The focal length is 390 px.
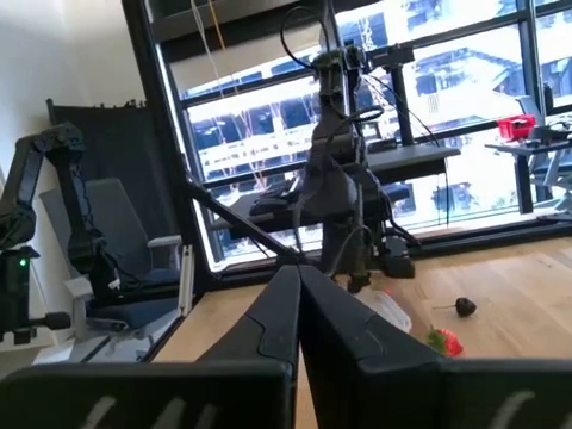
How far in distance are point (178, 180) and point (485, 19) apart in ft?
10.168

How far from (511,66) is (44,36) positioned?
3.298 m

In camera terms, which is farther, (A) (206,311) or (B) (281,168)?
(B) (281,168)

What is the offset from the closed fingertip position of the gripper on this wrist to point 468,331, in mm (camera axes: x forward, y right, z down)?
(380, 222, 126)

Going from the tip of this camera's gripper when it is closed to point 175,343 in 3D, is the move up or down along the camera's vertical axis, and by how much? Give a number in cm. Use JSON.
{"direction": "down", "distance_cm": 18.6}

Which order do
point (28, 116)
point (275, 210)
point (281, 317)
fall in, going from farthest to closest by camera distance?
point (28, 116), point (275, 210), point (281, 317)

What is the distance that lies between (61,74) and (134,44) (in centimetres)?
216.5

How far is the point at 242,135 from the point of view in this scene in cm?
327.3

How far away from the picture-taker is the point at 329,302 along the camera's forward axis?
0.269ft

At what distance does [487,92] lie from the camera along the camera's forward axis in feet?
10.029

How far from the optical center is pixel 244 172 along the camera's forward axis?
3.322 m

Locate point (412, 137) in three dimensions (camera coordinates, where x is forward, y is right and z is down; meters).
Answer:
(1.769, 0.565, -0.345)

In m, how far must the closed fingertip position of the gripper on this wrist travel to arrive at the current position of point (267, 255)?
0.759

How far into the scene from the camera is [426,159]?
1.161m

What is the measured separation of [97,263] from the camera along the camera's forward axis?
805 mm

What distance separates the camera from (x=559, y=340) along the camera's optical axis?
44.5cm

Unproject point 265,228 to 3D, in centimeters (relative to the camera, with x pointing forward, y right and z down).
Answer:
(110.5, -6.2, 3.9)

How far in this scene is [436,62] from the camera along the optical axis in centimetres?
306.3

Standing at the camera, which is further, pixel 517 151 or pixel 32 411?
pixel 517 151

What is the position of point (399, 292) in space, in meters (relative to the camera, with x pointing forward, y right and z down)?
(0.629, 0.180, 0.125)

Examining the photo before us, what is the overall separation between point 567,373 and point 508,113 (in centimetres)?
355.0

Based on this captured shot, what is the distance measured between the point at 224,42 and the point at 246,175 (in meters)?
1.076

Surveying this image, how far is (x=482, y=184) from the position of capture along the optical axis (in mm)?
3133

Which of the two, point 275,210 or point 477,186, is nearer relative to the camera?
point 275,210

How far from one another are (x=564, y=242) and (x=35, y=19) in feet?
9.447

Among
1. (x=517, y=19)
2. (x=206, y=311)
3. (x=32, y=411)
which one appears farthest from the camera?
(x=517, y=19)

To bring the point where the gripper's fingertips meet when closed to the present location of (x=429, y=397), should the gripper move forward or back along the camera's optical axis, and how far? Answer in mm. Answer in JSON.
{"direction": "back", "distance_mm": 71}
